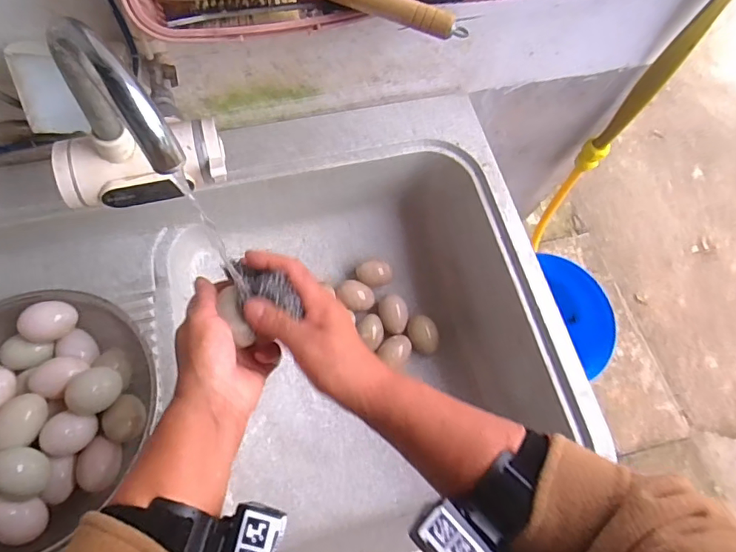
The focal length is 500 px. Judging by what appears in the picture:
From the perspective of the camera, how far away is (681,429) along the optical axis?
58.10 inches

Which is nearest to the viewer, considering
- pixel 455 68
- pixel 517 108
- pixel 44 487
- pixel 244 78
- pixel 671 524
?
pixel 671 524

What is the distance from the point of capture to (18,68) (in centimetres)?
45.0

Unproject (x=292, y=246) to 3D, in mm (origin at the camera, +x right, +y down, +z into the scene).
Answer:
(-126, -51, 803)

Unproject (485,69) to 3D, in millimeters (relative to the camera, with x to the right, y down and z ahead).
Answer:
(169, -304, 719)

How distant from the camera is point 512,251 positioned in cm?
66.4

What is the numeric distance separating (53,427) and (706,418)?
1.741 meters

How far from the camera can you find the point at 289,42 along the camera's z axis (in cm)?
55.0

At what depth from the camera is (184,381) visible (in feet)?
1.182

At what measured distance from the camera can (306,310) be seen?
0.398 m

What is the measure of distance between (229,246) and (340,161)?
9.27 inches

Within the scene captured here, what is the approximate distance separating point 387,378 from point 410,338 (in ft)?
1.342

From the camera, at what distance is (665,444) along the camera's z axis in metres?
1.447

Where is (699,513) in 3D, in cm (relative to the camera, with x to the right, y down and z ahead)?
(18.6, 13.3, 31.9)

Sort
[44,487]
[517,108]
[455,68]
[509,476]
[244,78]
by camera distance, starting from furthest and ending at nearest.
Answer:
[517,108] → [455,68] → [244,78] → [44,487] → [509,476]

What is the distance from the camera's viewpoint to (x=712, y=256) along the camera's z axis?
6.023 ft

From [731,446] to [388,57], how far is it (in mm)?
1541

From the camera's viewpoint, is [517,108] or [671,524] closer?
[671,524]

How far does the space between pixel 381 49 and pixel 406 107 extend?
10.2 cm

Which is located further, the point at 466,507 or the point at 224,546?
the point at 466,507

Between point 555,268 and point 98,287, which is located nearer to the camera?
point 98,287

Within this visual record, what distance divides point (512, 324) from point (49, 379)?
0.559 meters

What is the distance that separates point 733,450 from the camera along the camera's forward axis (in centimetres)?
155.2
